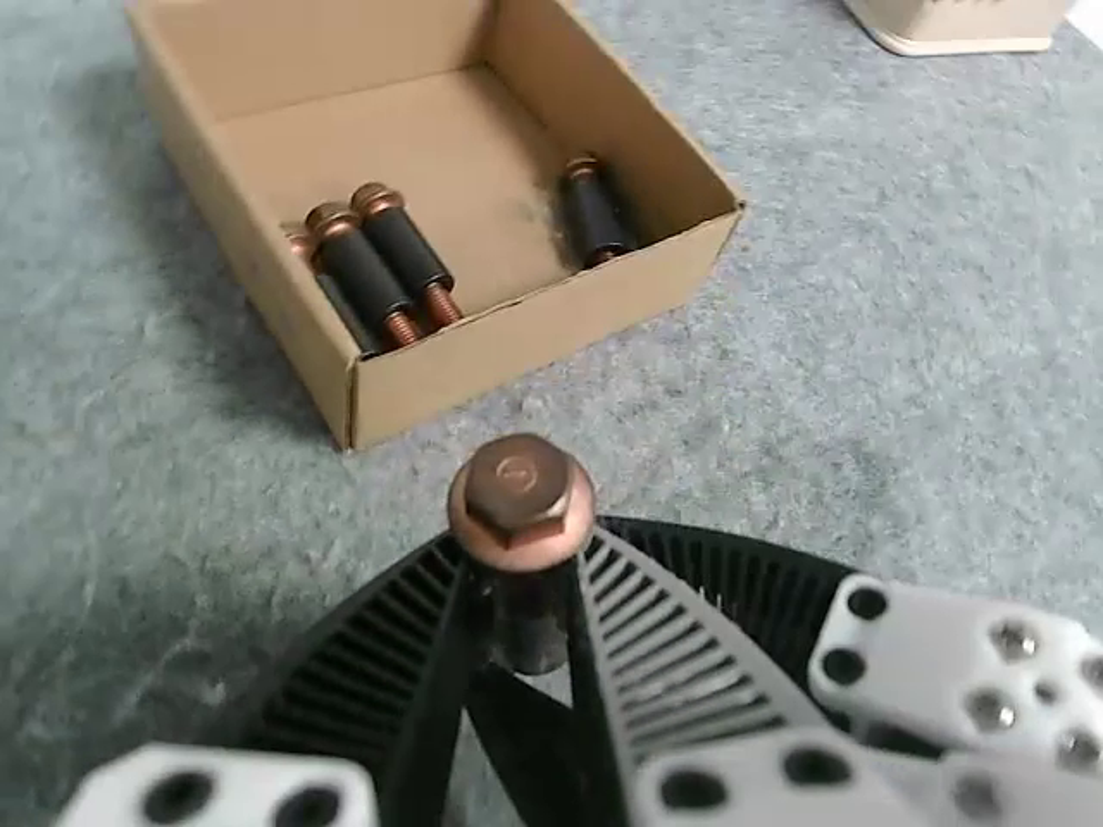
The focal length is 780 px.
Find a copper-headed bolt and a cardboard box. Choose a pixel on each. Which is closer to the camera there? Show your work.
Copper-headed bolt: at (521, 497), depth ~ 10.1 cm
Cardboard box: at (536, 336), depth ~ 25.0 cm
Compare the depths: 10.1 < 25.0
Answer: copper-headed bolt
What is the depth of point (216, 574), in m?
0.213
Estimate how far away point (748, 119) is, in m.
0.381
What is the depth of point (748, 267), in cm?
32.7
